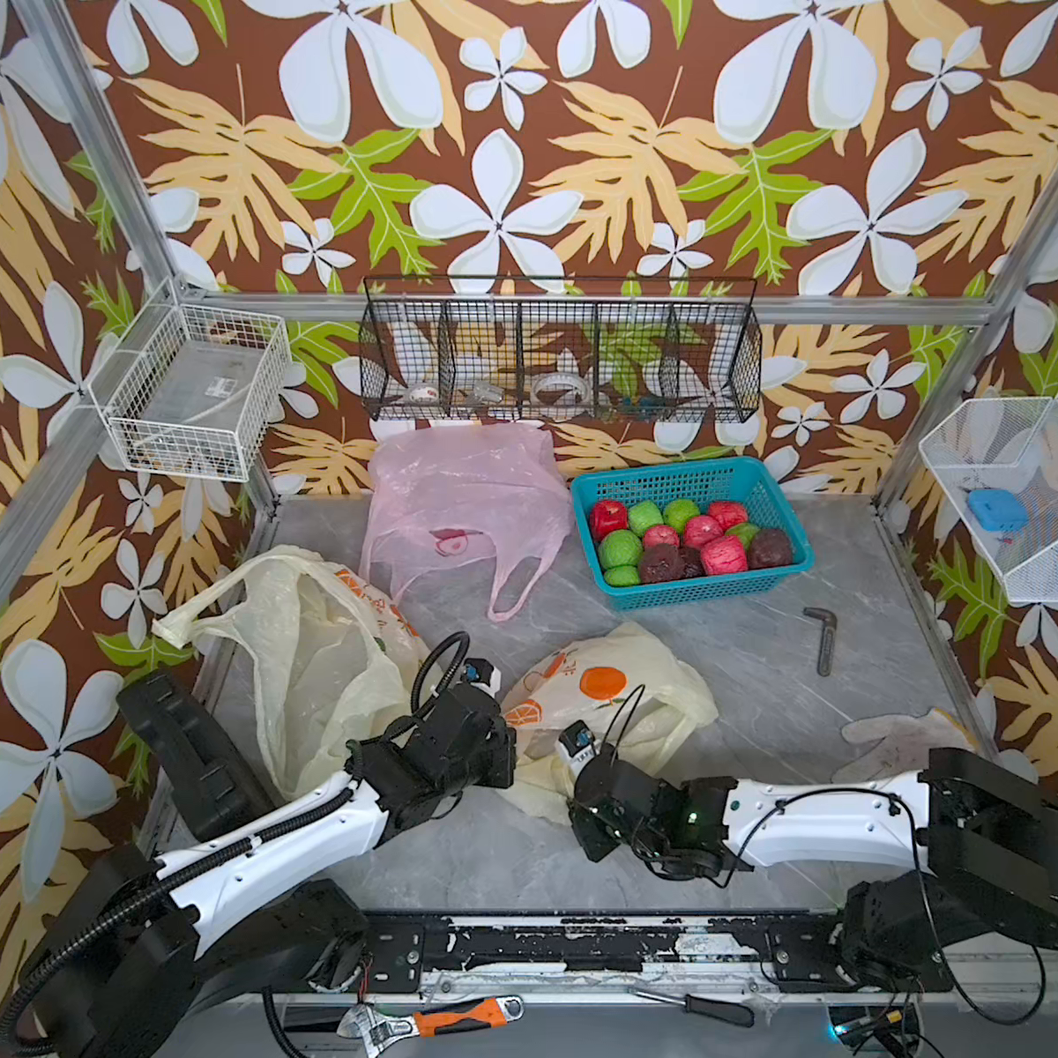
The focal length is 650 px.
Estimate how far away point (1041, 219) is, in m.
0.846
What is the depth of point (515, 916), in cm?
79.5
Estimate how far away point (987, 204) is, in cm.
85.5
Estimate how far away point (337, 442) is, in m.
1.172
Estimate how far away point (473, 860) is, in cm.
82.8
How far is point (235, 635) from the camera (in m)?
0.859
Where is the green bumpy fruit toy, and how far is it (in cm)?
(644, 516), 111.9 cm
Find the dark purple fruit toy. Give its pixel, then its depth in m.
(663, 562), 0.993 m
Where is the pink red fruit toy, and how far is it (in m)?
(659, 533), 1.089 m
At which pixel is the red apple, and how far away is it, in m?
(606, 515), 1.112 m
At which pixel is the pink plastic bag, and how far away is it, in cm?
(510, 485), 109.6 cm
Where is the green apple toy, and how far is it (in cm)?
(678, 512), 113.3 cm
